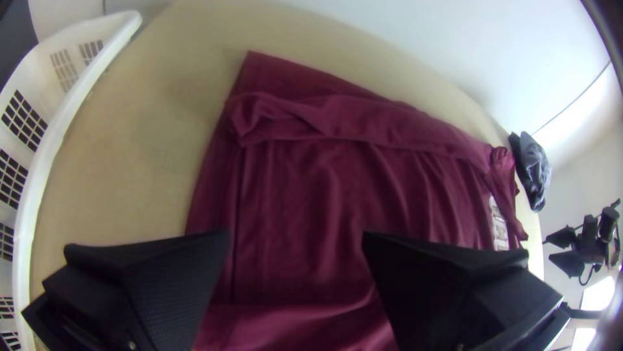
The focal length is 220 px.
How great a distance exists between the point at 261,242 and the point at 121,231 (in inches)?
4.44

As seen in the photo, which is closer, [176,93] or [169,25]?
[176,93]

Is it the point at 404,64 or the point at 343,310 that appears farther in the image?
the point at 404,64

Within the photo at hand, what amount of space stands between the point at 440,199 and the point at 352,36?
32.7cm

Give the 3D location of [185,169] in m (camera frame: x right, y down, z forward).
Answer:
(-0.090, -0.009, 0.167)

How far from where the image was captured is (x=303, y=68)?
249 mm

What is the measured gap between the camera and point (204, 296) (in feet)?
0.257

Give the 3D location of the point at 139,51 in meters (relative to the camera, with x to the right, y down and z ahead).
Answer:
(-0.200, -0.165, 0.200)

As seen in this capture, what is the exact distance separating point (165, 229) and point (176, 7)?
1.202ft

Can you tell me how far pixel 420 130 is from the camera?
26.1 cm

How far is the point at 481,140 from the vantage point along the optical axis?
1.256ft

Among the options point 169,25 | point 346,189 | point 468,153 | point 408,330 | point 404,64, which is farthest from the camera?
point 404,64

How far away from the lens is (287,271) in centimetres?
15.8

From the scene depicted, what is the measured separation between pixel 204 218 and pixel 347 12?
0.554 metres

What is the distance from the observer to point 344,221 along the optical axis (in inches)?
7.46

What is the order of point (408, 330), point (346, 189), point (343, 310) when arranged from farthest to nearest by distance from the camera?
point (346, 189) → point (343, 310) → point (408, 330)

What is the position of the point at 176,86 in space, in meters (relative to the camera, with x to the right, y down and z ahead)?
(-0.125, -0.097, 0.195)

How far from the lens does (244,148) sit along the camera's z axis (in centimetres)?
18.7

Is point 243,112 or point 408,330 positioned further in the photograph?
point 243,112

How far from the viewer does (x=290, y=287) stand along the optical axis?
154mm

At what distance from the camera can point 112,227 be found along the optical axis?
129 millimetres

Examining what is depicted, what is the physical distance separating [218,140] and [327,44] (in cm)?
24.8

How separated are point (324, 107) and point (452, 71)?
0.644 metres
